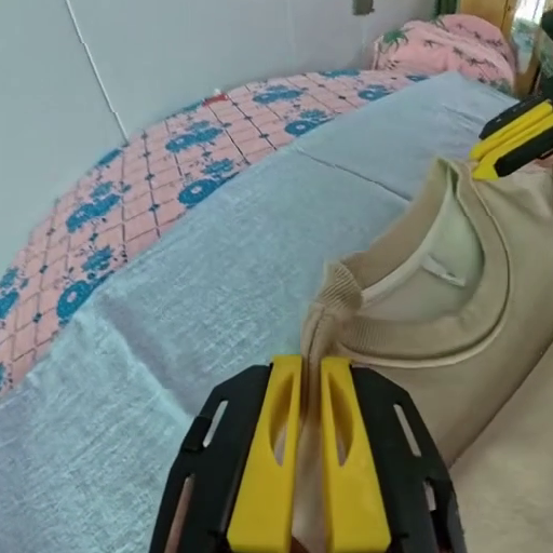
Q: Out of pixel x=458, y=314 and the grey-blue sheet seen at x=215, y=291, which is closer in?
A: Pixel x=458, y=314, by the look of it.
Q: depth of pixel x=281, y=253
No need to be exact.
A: Somewhere near 12 inches.
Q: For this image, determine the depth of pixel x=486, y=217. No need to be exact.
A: 11 inches from the camera.
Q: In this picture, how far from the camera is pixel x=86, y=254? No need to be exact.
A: Close to 15 inches.
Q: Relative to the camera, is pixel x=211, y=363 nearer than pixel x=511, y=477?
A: nope
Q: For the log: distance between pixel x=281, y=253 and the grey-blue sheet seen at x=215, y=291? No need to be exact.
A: Looks like 3 inches.
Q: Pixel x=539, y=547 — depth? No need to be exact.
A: Close to 4 inches.
